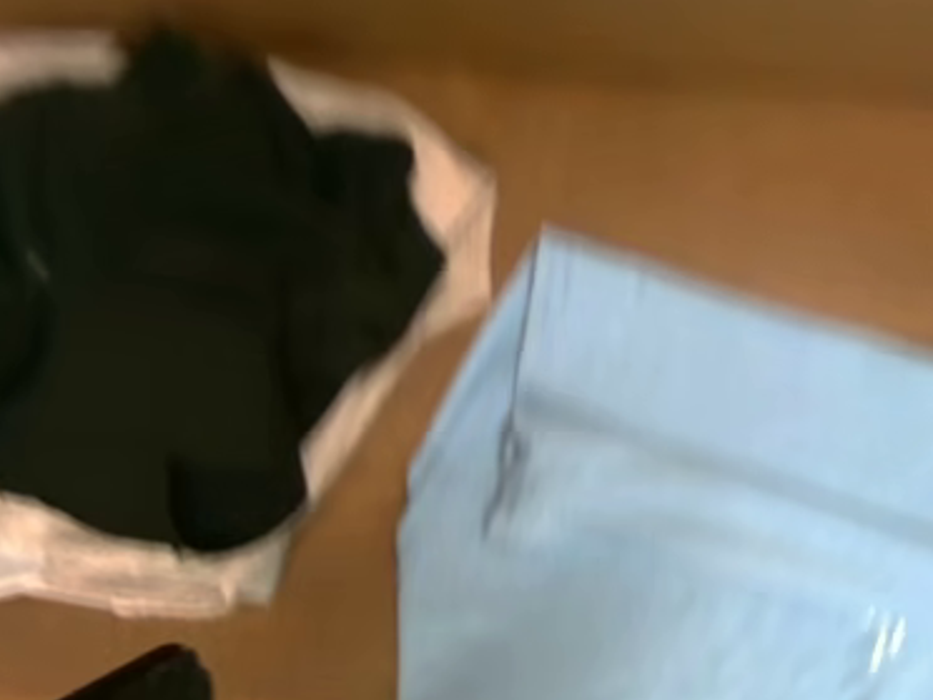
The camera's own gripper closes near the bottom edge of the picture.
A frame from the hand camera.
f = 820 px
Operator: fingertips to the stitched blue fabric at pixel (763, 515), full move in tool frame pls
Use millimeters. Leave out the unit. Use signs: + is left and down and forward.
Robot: [-96, 183, 308]
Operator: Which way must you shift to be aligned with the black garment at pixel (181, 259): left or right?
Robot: left
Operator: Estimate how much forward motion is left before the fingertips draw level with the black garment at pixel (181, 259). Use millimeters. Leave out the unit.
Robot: 248
